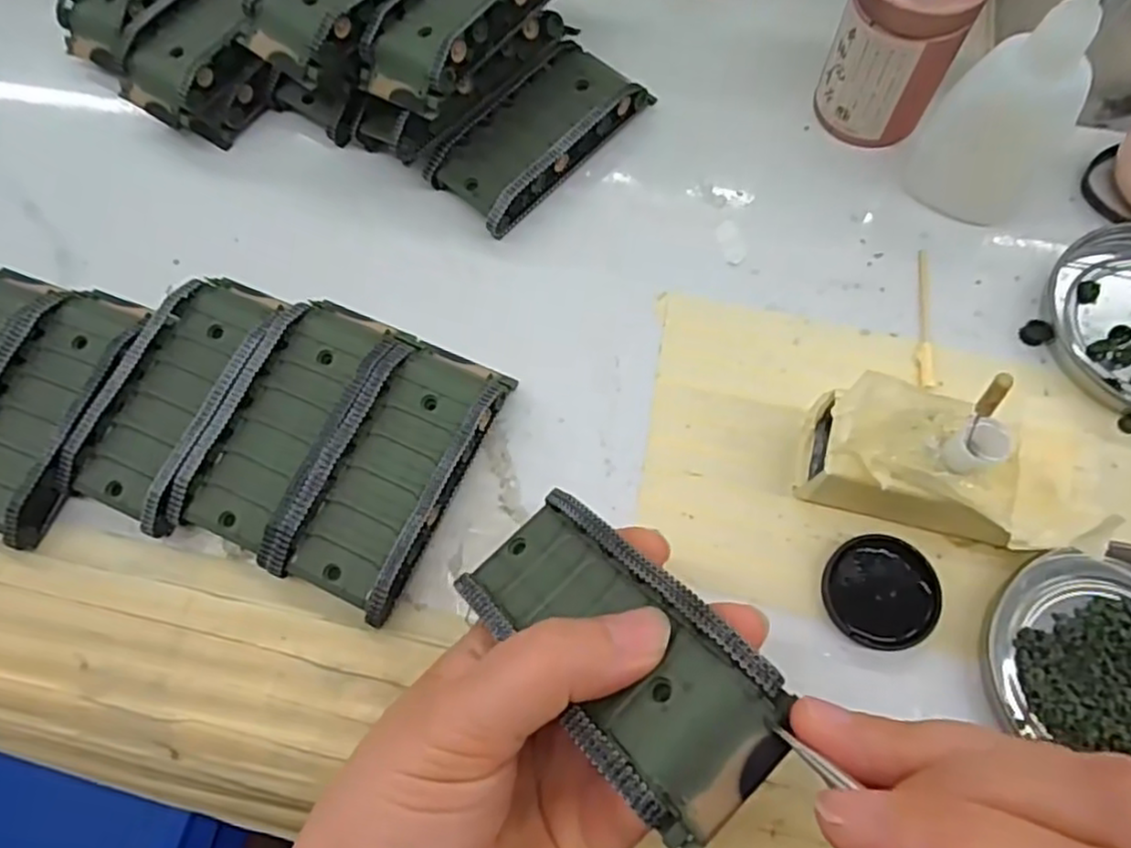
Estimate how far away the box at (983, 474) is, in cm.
22.3
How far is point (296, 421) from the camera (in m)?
0.24
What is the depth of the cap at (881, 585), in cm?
23.2
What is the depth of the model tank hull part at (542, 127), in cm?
29.8
